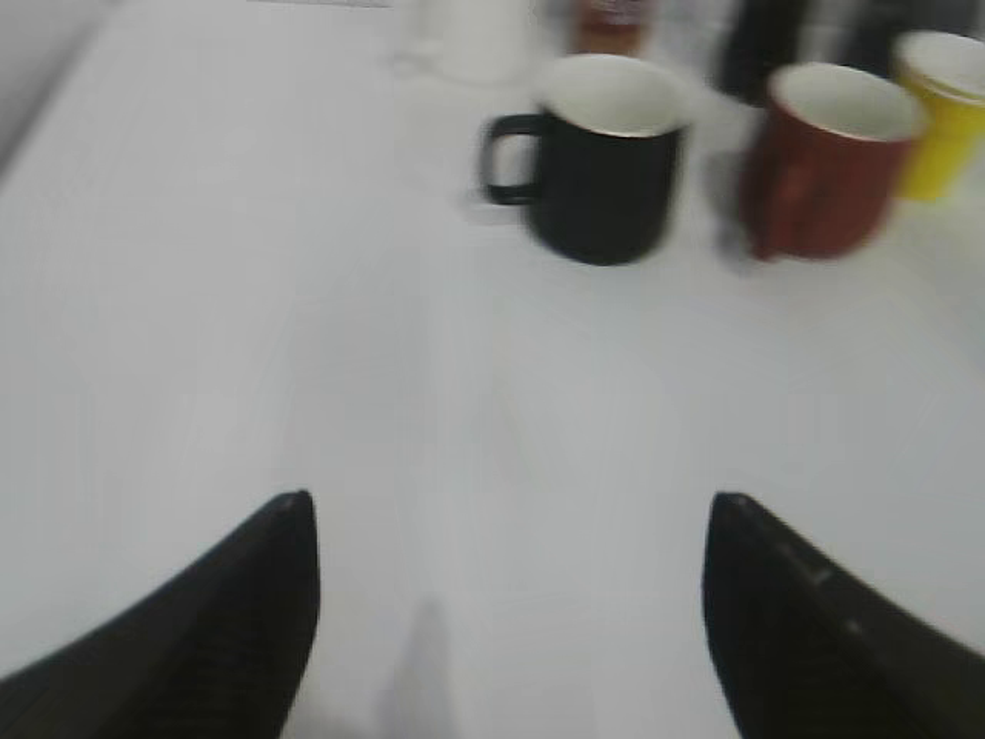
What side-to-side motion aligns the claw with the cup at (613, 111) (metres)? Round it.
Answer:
right: 0.06
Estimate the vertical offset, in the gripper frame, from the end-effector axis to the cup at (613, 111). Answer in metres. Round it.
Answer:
up: 0.04
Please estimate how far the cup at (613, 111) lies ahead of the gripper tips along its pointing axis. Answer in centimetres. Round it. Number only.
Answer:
36
